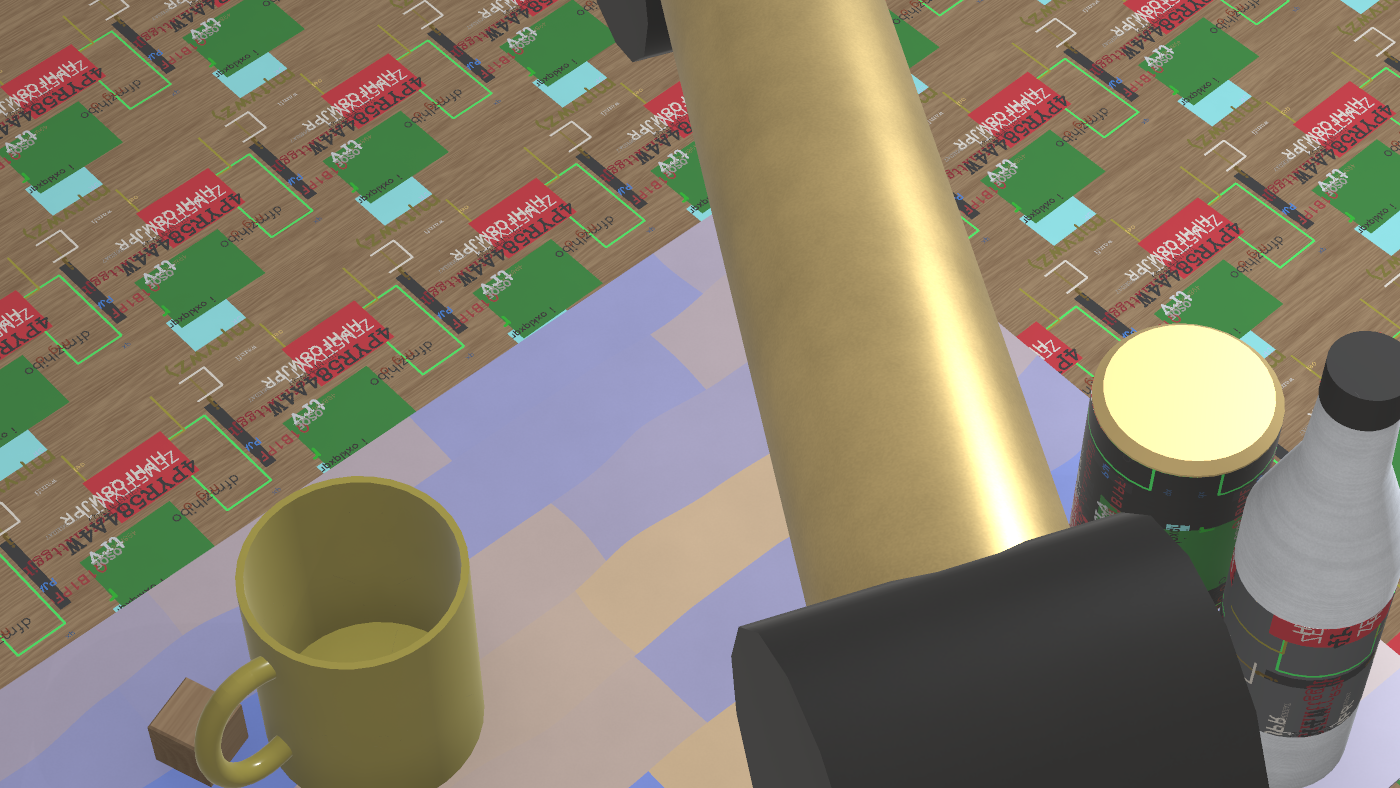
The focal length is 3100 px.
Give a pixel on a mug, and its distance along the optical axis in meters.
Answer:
(353, 605), 1.239 meters

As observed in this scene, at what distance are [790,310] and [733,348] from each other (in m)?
0.542

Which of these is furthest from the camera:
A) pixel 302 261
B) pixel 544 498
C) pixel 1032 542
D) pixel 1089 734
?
pixel 302 261

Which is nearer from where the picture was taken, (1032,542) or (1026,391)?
(1032,542)

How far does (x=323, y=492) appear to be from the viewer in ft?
3.857

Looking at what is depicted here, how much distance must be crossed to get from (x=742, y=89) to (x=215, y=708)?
1.239 feet

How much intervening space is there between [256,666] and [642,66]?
1.445m

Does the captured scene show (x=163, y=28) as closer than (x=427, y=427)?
No

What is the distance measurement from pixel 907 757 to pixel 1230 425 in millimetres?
548

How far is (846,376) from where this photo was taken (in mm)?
768

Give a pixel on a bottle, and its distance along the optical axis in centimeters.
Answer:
(1320, 564), 109.3 centimeters

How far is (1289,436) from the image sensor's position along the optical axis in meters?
2.303

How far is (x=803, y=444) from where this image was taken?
0.766m

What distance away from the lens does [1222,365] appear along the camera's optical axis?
119.7 centimetres

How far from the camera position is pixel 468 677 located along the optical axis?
1182mm

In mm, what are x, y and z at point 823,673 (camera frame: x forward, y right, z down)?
(667, 27, 60)

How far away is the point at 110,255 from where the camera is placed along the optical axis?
241.0 cm

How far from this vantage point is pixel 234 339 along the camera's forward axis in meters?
2.359

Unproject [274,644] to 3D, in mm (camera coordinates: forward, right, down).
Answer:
(1130, -155, 91)
